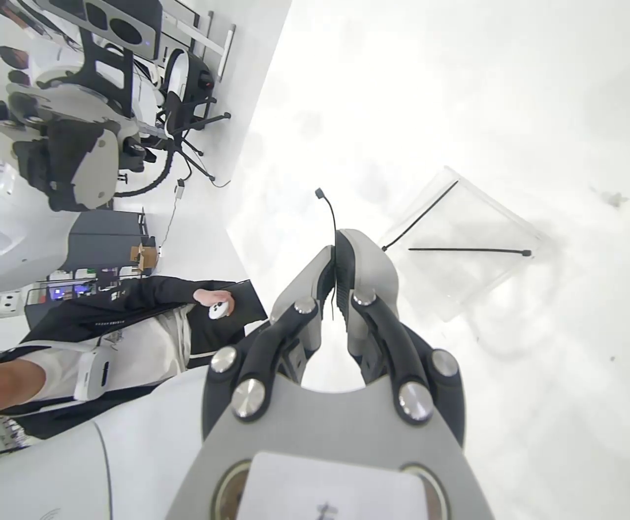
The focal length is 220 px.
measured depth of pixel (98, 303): 0.742 meters
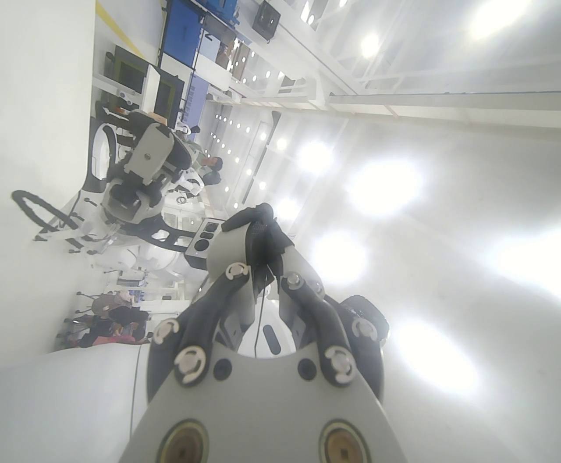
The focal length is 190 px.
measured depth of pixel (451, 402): 2.647 meters
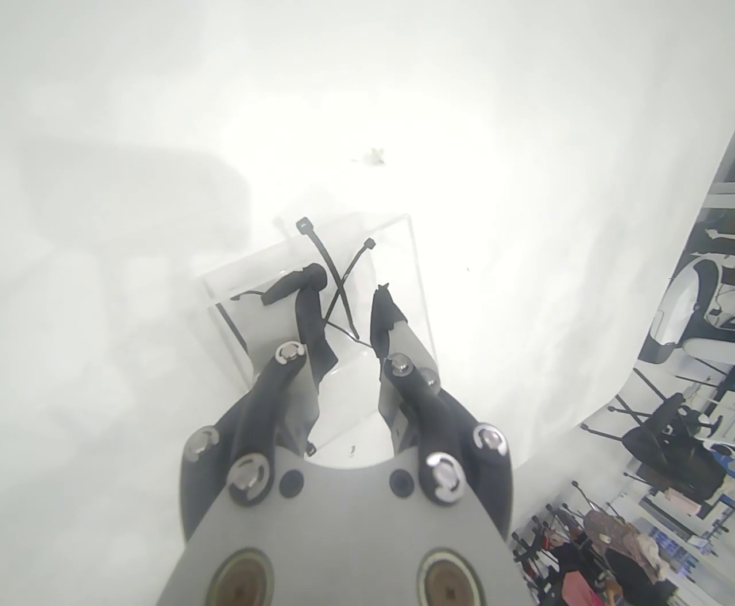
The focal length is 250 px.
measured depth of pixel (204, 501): 0.061 meters
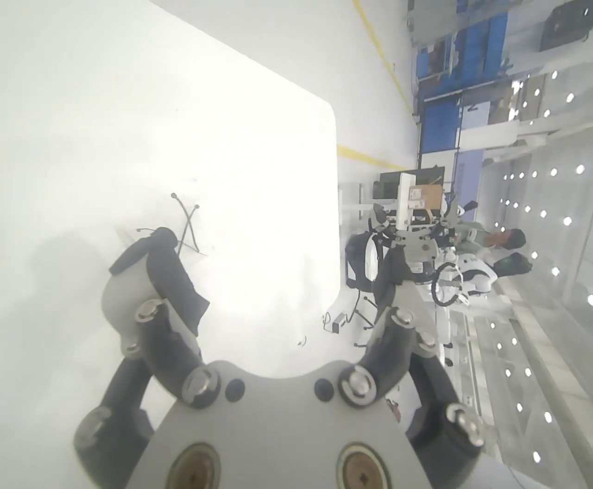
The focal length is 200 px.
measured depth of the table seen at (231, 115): 0.317 meters
